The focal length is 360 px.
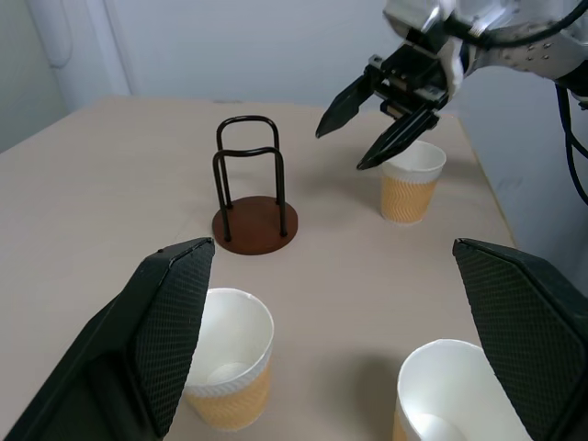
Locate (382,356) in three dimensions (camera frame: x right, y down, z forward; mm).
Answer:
(75, 113, 306)

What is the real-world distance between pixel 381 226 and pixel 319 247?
0.085m

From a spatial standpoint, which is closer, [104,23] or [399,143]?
[399,143]

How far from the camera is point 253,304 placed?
0.254m

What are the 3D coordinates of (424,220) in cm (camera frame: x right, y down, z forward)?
(16.0, -0.2, 44.3)

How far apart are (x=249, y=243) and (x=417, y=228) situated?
0.655ft

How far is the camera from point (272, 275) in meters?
0.379

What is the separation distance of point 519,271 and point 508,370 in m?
0.022

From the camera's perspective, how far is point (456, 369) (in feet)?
0.749

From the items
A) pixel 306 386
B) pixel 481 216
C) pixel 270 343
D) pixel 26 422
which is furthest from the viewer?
pixel 481 216

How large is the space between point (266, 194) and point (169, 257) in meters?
0.416

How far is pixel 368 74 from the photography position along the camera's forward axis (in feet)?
1.098

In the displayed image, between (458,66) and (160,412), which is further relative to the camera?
(458,66)

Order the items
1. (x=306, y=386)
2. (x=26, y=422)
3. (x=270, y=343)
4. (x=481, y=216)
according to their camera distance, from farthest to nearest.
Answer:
(x=481, y=216) > (x=306, y=386) > (x=270, y=343) > (x=26, y=422)

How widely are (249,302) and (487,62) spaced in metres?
0.305

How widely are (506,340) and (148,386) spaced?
7.3 centimetres

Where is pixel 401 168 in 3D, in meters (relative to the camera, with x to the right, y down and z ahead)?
(0.118, -0.059, 0.395)

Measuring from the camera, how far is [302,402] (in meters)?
0.278

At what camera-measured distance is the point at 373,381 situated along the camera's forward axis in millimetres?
289

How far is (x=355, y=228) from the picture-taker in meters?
0.435

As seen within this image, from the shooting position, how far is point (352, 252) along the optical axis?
1.328ft

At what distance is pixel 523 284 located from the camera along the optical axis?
7.2 cm

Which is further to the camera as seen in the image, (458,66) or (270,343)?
(458,66)
